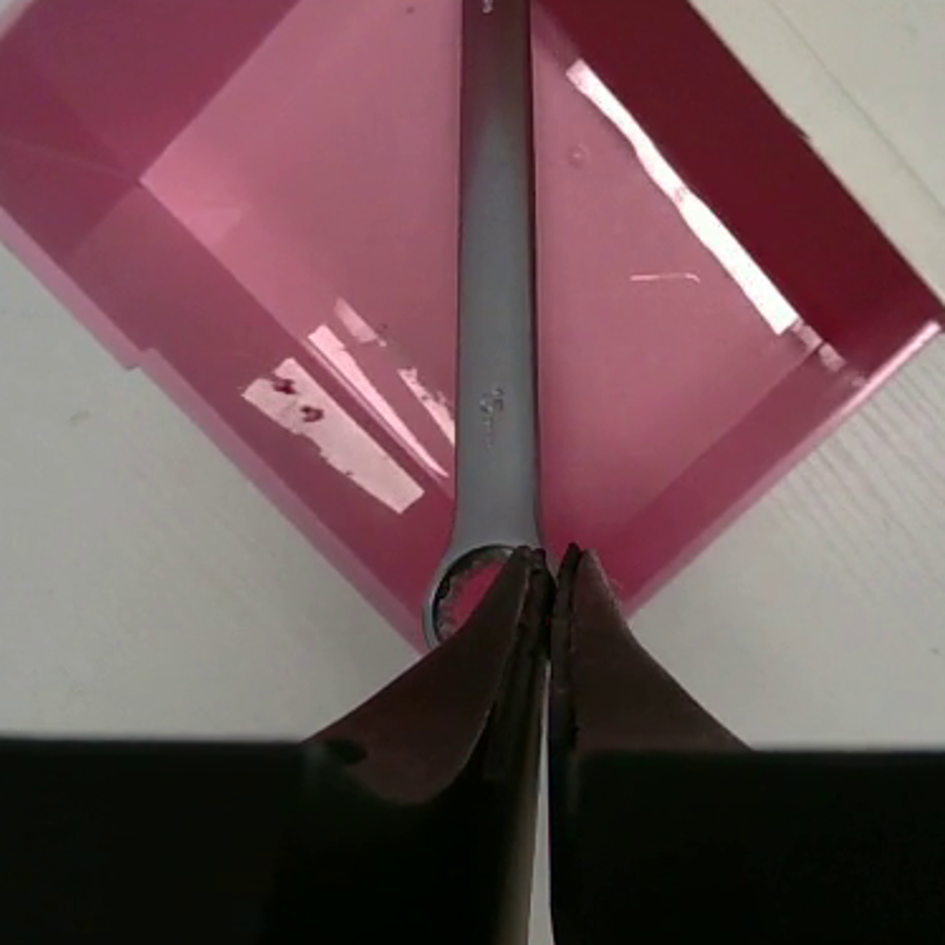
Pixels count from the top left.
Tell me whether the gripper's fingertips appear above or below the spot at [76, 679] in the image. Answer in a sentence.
In the image, the gripper's fingertips are above the spot at [76, 679].

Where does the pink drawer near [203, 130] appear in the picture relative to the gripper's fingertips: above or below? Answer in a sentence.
The pink drawer near [203, 130] appears above the gripper's fingertips in the picture.

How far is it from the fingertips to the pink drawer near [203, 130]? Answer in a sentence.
That's about 6.1 in.

